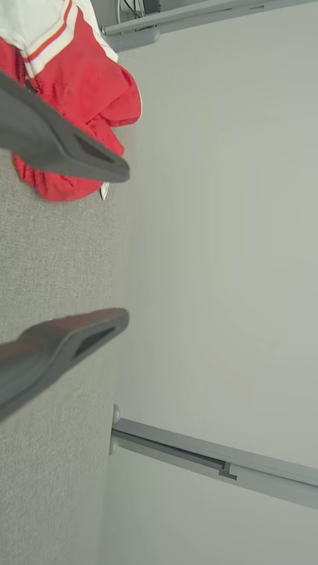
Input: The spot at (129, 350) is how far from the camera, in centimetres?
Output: 76.5 cm
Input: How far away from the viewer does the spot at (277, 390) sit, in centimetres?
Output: 65.0 cm
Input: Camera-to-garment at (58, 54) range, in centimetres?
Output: 24.0 cm
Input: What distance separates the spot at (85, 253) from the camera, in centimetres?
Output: 36.2 cm
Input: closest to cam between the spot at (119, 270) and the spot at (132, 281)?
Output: The spot at (119, 270)
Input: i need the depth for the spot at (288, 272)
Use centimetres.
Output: 66.1 cm
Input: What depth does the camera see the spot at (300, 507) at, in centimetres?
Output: 62.1 cm
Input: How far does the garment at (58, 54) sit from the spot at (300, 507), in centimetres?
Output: 77.0 cm
